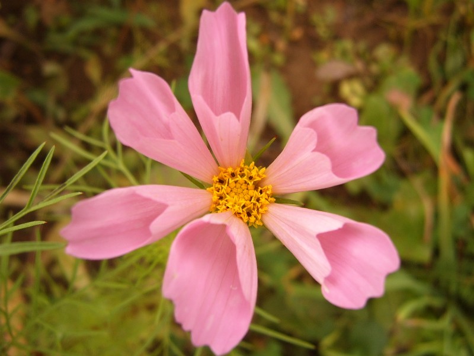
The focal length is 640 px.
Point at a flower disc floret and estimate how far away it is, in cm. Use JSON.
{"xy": [241, 193], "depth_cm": 13.9}
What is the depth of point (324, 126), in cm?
12.7
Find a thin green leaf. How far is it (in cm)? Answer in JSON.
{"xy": [281, 336], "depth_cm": 14.7}
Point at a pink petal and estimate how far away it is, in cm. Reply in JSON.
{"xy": [130, 218], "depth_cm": 12.5}
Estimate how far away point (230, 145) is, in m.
0.13
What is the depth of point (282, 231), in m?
0.13
